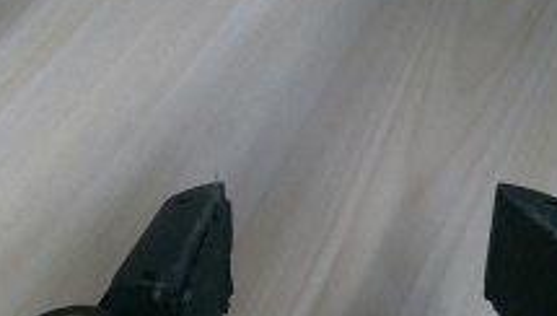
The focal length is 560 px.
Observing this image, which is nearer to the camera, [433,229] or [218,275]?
[218,275]

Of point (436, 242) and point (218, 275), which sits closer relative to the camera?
point (218, 275)

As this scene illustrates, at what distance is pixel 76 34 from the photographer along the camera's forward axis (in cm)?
18.7

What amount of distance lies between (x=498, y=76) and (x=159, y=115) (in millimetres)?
105

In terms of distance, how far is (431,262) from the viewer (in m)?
0.145

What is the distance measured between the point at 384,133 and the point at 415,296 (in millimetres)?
49

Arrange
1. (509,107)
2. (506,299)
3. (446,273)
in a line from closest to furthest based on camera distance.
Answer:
1. (506,299)
2. (446,273)
3. (509,107)

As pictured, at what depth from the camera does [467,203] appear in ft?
0.504

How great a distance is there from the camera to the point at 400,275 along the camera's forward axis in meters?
0.144

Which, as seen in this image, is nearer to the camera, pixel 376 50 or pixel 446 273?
pixel 446 273

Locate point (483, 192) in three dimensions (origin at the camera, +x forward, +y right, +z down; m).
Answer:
(0.155, 0.058, 0.010)

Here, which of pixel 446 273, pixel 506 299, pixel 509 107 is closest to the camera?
pixel 506 299

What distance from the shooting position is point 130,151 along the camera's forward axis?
0.165 meters

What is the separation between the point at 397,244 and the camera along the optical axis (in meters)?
0.148

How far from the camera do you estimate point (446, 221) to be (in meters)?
0.151

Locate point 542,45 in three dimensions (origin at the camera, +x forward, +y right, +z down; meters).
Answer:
(0.180, 0.086, -0.037)

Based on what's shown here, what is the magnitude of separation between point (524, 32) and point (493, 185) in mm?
59

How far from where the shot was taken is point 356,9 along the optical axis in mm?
189

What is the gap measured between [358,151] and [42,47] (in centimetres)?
10.5

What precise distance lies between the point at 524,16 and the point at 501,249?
0.119 m

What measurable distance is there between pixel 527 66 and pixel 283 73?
77mm

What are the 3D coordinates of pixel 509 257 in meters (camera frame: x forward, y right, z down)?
(0.092, 0.039, 0.017)

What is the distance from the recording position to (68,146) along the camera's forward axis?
16.6cm
